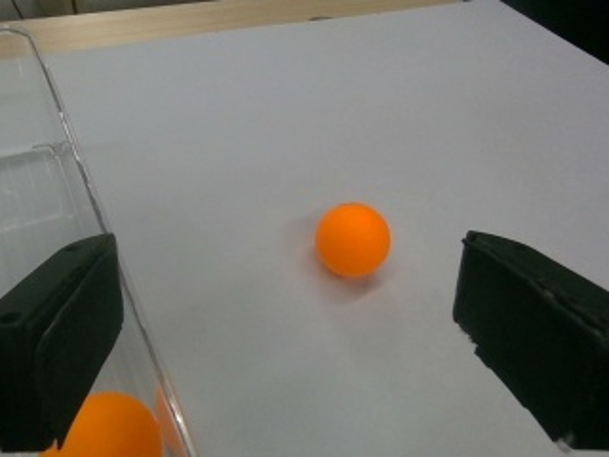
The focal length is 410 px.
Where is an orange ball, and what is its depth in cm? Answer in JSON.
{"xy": [353, 235], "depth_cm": 20.9}
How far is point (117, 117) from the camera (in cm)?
28.9
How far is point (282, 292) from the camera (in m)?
0.22
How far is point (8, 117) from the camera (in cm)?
27.3
